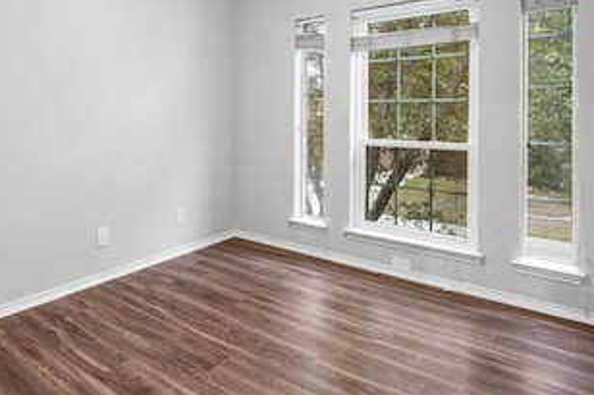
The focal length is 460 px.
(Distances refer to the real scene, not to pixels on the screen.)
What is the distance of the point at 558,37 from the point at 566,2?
0.21 m

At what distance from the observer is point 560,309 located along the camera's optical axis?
11.1ft

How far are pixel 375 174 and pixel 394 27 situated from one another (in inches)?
46.2

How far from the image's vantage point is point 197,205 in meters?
4.18

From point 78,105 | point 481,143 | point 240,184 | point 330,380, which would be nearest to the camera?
point 330,380

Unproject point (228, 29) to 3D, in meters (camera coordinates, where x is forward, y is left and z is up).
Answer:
(4.22, 0.69, 1.65)

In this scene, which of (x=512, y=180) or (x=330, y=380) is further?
(x=512, y=180)

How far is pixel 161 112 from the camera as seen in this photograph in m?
3.63

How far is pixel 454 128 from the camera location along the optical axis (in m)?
3.60

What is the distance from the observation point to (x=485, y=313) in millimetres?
3370

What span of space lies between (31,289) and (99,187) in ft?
2.68

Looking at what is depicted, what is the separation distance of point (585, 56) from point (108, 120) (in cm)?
308

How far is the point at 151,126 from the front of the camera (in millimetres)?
3563

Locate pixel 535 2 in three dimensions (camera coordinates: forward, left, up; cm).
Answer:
(314, -145, 127)

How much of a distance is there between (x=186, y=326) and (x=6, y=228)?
1.28 meters

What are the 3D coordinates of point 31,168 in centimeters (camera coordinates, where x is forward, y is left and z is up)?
(271, 175, 18)

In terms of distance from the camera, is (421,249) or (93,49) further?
(421,249)

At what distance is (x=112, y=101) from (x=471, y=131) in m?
2.59

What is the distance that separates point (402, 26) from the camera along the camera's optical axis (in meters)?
3.61

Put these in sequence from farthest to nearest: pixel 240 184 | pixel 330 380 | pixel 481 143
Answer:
1. pixel 240 184
2. pixel 481 143
3. pixel 330 380

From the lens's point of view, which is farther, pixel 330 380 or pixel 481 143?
pixel 481 143

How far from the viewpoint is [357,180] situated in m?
3.98

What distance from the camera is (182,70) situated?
149 inches
